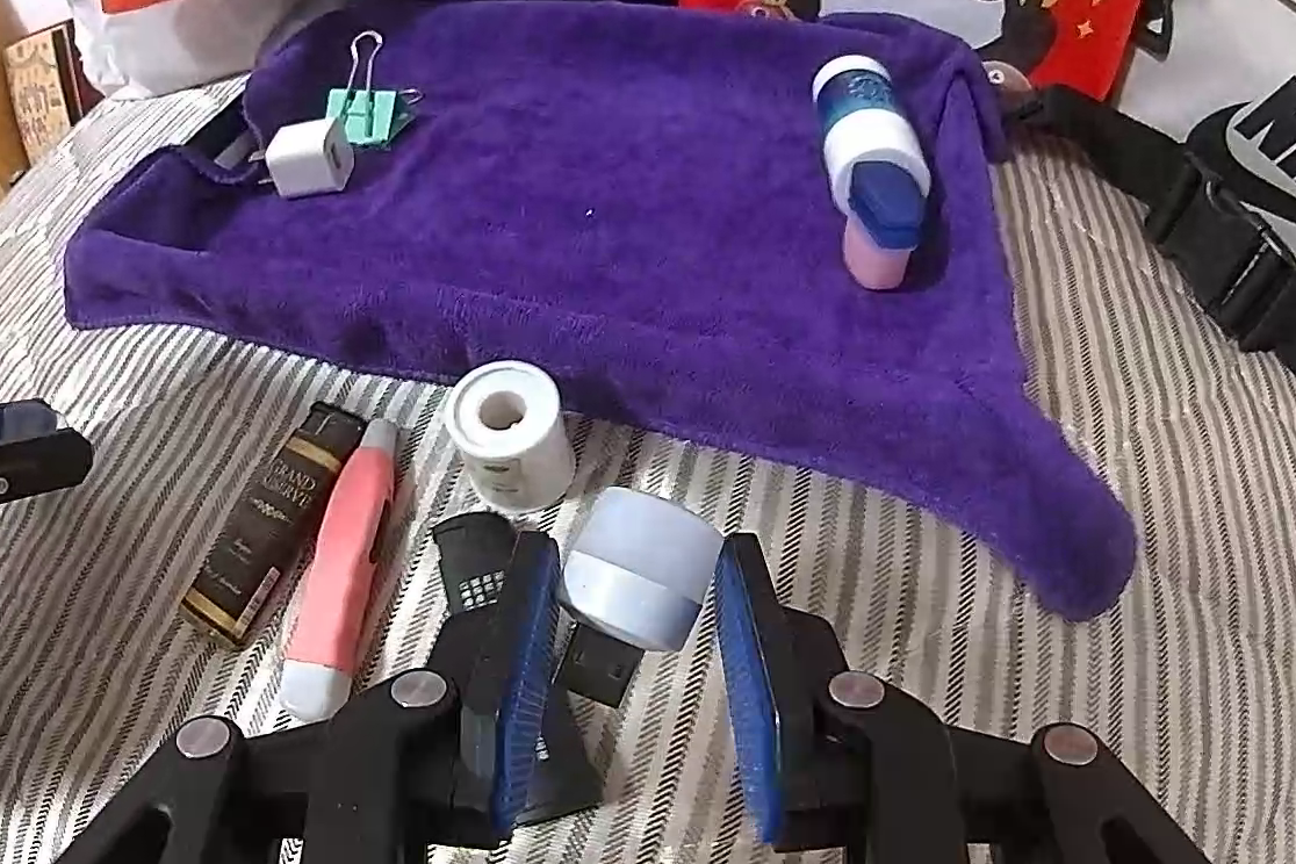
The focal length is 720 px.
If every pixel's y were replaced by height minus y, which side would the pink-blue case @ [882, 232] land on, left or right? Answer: Right.
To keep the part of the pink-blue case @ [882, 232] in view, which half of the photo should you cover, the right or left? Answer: Left.
